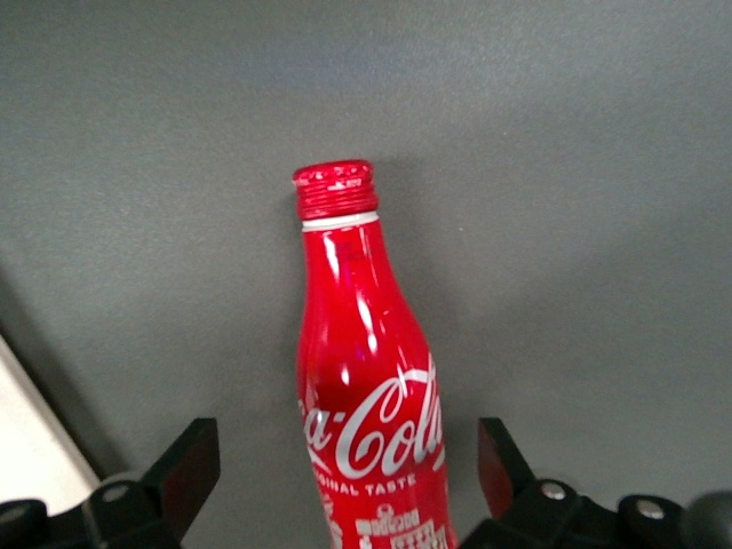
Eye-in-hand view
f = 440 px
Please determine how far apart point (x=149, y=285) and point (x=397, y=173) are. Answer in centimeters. Going straight from point (x=149, y=285) to point (x=397, y=173) covers 11cm.
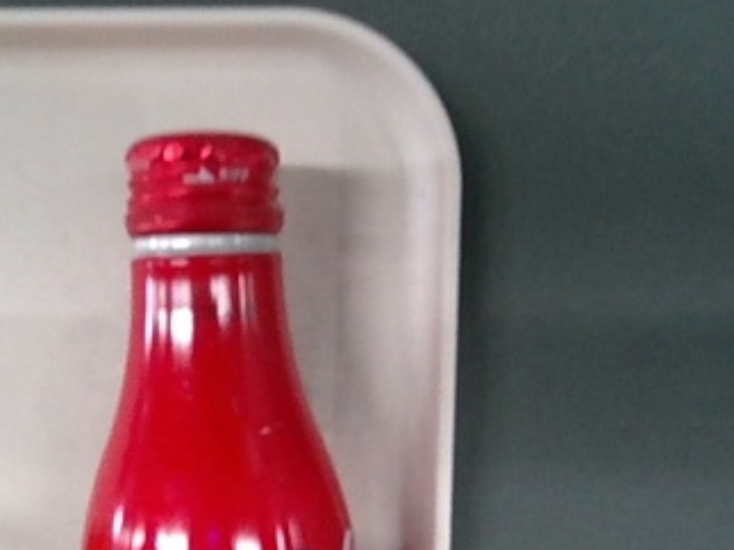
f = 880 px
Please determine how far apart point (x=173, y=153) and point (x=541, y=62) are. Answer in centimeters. Going straight from point (x=173, y=153) to point (x=541, y=62) covers 9cm.
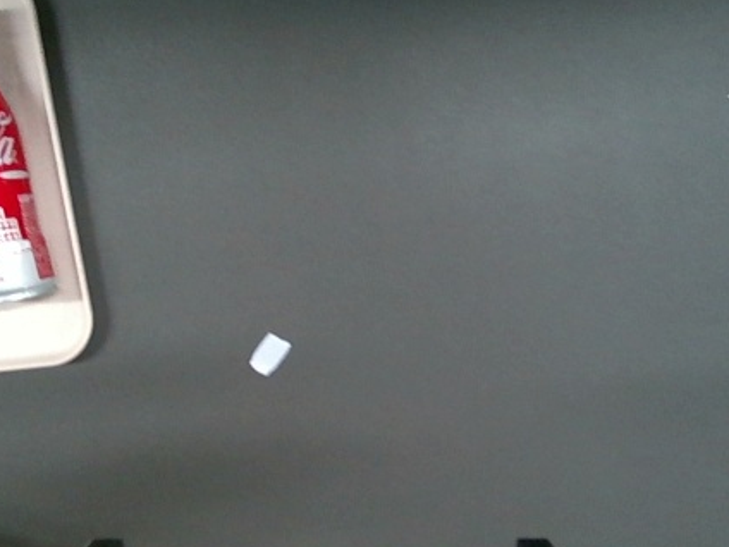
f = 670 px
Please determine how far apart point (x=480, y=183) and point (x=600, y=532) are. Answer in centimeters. Going straight from point (x=480, y=183) to point (x=600, y=532) covers 29cm.
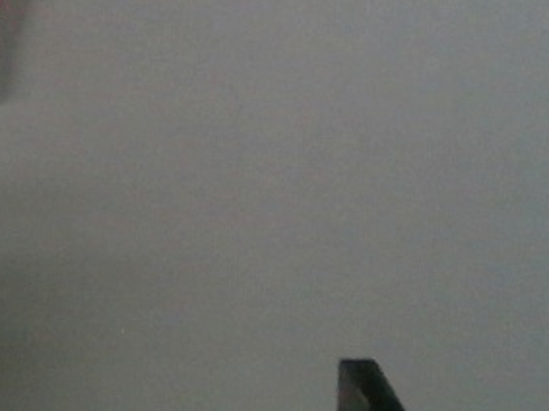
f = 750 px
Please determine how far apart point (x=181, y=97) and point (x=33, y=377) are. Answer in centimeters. Going straight from point (x=181, y=97) to point (x=33, y=377) covers 28cm.
